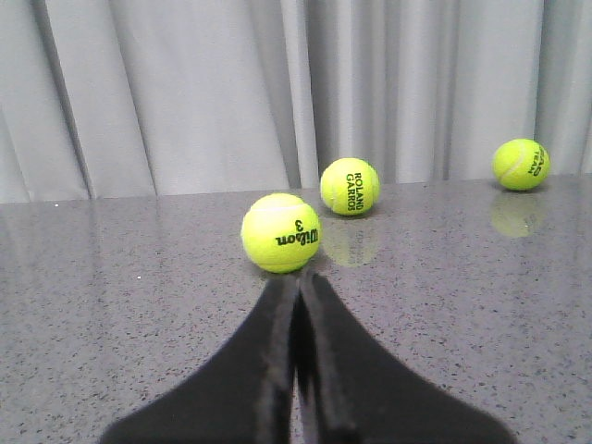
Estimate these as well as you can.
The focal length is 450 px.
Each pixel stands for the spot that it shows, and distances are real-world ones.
- point [191, 347] to point [316, 30] dist: 18.3 inches
- distance point [2, 21] to point [351, 291]: 22.8 inches
- point [2, 21] z-depth: 23.5 inches
- nearest to cam (point [191, 347]|point [133, 44]): point [191, 347]
- point [62, 203] range from camera: 26.9 inches
